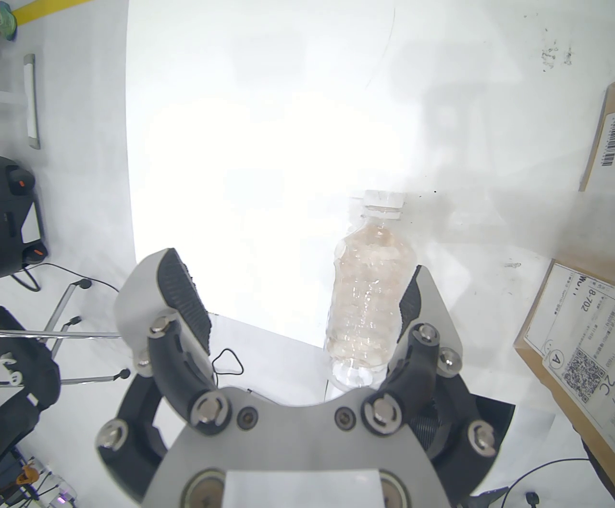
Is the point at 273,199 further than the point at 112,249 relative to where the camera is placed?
No

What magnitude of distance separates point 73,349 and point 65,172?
130.6 centimetres

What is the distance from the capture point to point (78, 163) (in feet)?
3.690

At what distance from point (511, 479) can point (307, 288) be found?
0.904 m

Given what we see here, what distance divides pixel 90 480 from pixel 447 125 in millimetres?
3820

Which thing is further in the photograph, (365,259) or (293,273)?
(293,273)

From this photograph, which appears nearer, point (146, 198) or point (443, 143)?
point (443, 143)

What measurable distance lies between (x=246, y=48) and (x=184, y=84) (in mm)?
77

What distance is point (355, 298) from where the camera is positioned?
192mm

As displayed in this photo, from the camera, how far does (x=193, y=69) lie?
0.726 feet

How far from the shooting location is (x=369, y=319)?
0.198 metres

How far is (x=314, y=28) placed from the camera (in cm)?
18.4

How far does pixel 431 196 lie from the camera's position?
0.197m

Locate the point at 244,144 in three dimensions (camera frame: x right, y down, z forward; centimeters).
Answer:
(-5.5, -11.2, 22.9)

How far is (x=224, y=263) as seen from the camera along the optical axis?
278 mm

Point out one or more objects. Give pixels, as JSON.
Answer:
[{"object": "clear plastic bottle", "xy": [366, 297]}]

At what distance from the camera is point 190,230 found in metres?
0.279

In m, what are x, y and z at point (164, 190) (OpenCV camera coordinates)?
(-0.163, -0.079, 0.272)
